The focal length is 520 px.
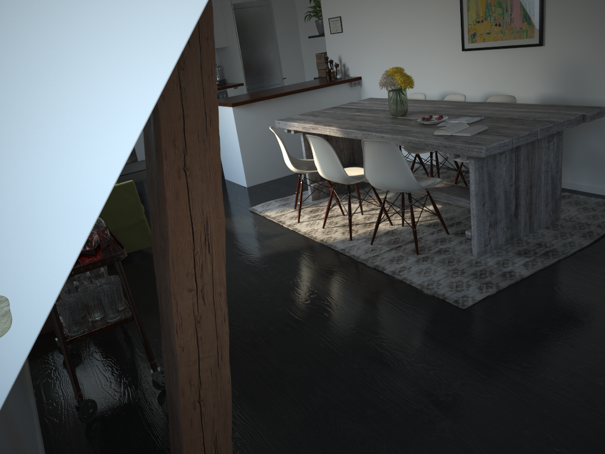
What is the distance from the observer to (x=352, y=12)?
594 cm

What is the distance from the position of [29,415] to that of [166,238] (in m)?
1.44

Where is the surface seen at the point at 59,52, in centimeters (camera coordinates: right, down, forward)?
(-28, -20, 60)

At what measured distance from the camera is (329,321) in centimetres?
287

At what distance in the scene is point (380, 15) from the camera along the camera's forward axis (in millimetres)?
5555

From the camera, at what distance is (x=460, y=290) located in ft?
9.71

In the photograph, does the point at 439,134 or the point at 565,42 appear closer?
the point at 439,134

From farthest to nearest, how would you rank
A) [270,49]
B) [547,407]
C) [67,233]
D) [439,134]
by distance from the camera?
[270,49] → [439,134] → [547,407] → [67,233]

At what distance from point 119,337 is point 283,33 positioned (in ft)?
20.3

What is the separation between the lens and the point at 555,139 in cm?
344

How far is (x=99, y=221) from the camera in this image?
8.09 ft

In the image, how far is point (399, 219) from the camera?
416cm

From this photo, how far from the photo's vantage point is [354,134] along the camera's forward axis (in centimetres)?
378

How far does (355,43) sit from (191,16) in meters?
5.75

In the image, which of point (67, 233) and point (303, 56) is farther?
point (303, 56)

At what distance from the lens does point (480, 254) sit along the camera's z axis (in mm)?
3313

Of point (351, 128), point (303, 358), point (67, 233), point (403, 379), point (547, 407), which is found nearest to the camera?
point (67, 233)

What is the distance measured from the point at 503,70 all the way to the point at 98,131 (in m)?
4.48

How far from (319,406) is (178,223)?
1.27m

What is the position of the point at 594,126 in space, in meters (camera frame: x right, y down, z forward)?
(2.20, -0.75, 3.94)

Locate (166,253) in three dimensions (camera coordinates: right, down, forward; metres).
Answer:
(-0.34, 0.07, 1.31)

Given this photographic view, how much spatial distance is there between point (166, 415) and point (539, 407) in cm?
155

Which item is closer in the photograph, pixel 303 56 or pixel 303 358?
pixel 303 358
